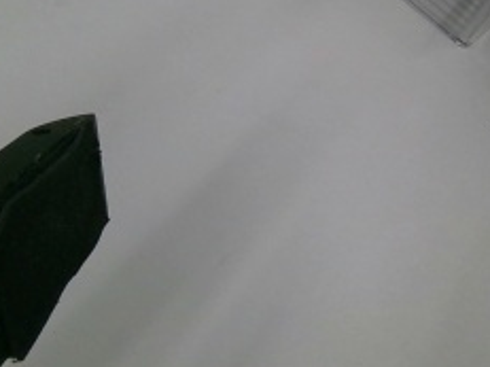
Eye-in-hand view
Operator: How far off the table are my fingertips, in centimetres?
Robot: The drop is 12.3 cm.
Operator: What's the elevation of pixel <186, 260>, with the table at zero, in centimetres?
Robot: Its height is 0.0 cm.
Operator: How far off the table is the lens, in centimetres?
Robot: It's 21.5 cm up.
